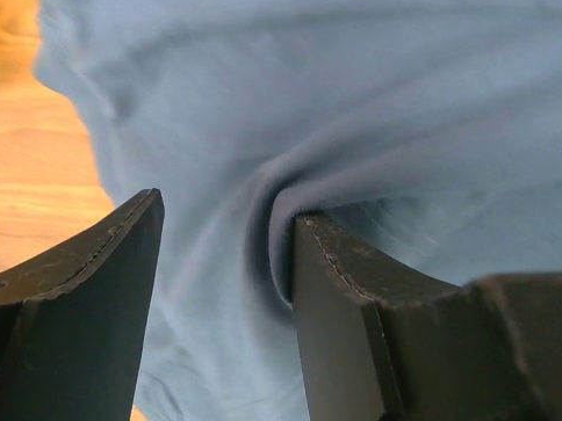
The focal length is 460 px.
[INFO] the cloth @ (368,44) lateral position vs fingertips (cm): 5 to the right
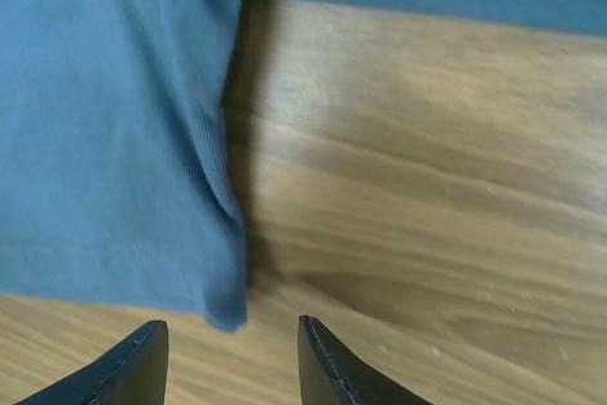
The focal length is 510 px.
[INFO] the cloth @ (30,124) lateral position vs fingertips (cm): 7 to the left
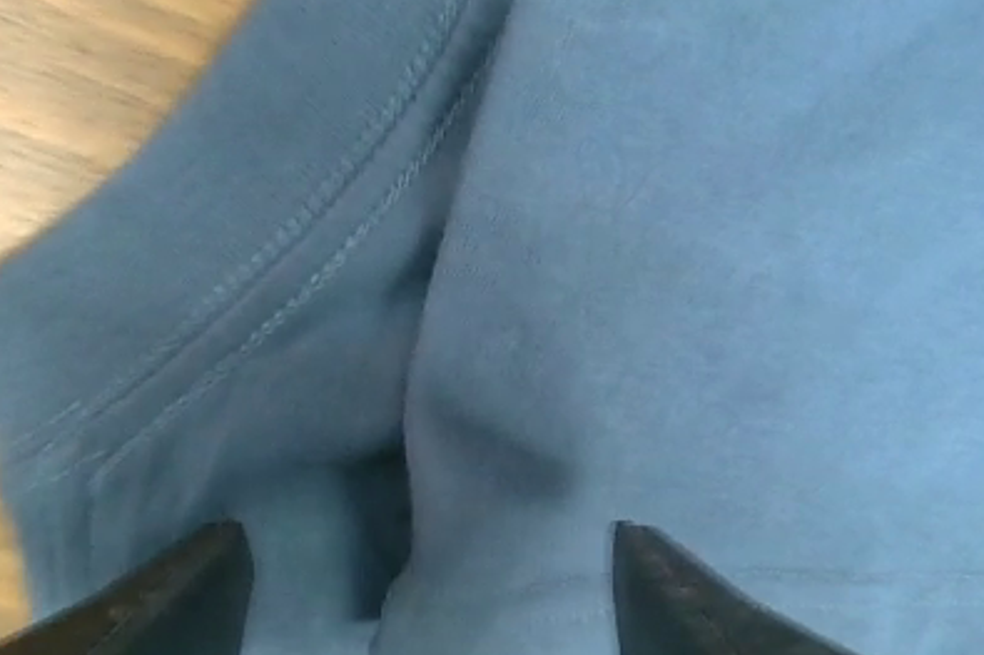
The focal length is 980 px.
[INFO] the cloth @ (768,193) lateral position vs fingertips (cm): 5 to the right
